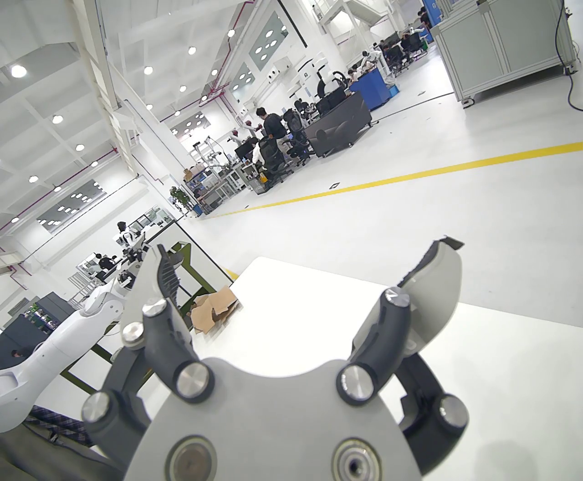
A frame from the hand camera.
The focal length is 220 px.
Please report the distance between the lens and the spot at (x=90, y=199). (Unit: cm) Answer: 480.9
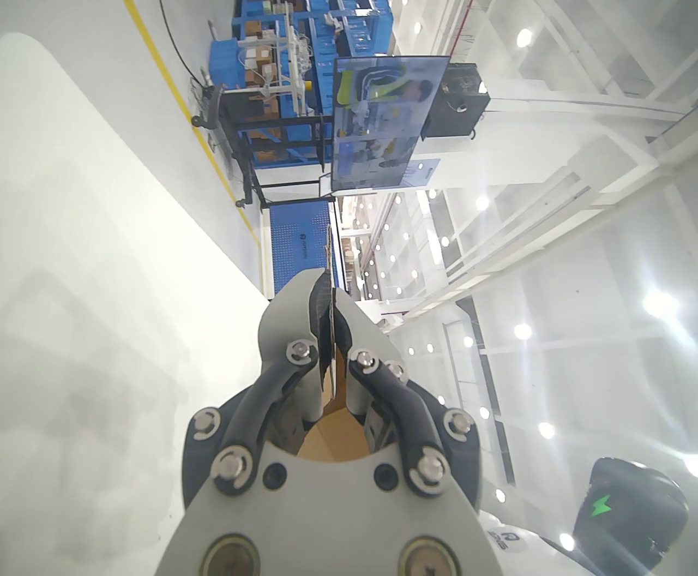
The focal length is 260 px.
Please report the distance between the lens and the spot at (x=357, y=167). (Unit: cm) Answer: 268.9
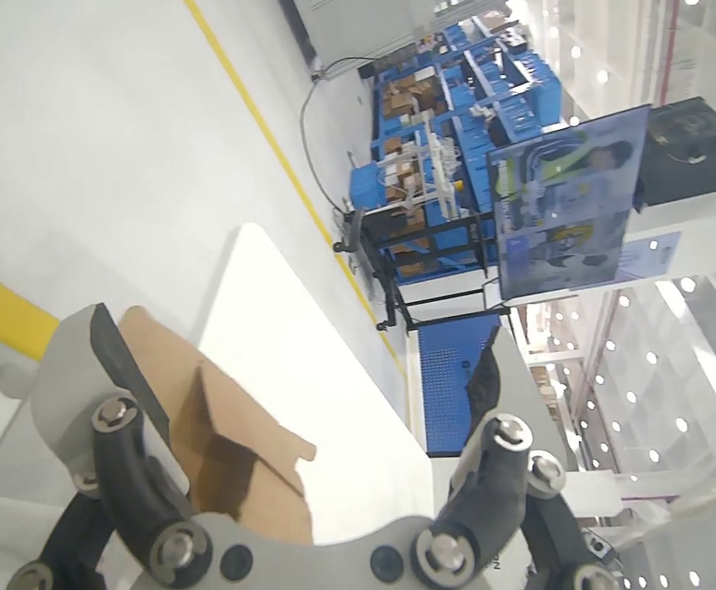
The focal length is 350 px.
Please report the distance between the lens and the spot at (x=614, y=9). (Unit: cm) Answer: 498.7
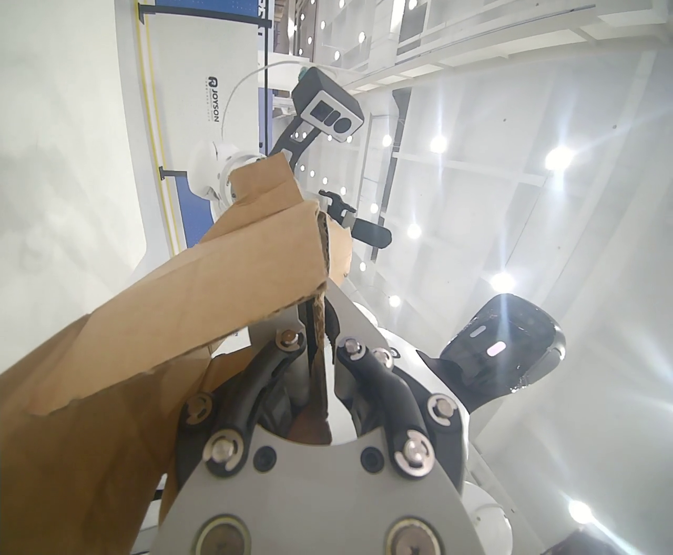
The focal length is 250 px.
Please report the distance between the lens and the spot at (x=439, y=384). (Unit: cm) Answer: 45.6
